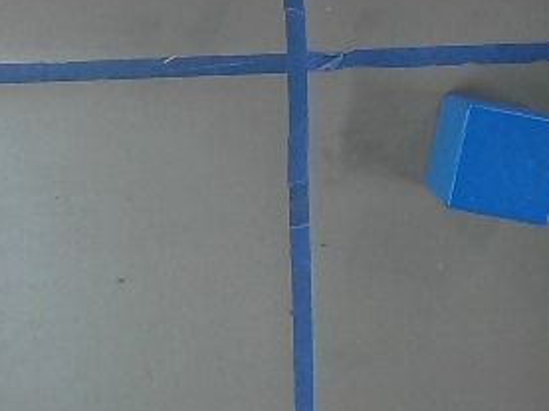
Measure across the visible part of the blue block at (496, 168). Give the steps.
Real span ~ 4.9 cm
Endpoints: (487, 213), (509, 108)
Span in pixels = sqrt((509 - 487)**2 + (213 - 108)**2) = 107 px
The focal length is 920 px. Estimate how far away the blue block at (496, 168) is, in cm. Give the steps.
Distance = focal length * real span / span in pixels = 920 * 4.9 / 107 = 42.1 cm
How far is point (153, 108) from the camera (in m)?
0.466
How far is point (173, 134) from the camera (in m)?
0.467
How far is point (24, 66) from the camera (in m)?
0.464
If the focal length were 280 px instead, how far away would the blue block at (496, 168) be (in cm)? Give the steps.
Distance = focal length * real span / span in pixels = 280 * 4.9 / 107 = 12.8 cm
